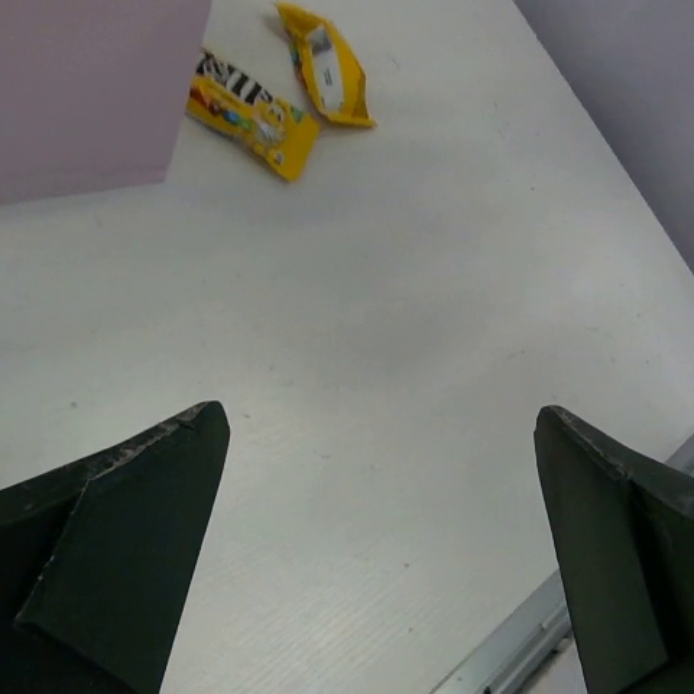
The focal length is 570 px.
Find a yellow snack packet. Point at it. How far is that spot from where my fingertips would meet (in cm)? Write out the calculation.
Where the fingertips would meet: at (377, 416), depth: about 14.9 cm
Yellow snack packet: at (227, 100), depth: about 41.0 cm
Ahead = object depth - fingertip depth = 41.0 - 14.9 = 26.1 cm
Right of the fingertips: about -11.8 cm
Down from the fingertips: about -20.0 cm
Straight-line distance = sqrt(ahead^2 + right^2 + down^2) = sqrt(26.1^2 + (-11.8)^2 + (-20.0)^2) = 34.9 cm
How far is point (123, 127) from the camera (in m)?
0.326
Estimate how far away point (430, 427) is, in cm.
41.4
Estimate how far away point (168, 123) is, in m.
0.341
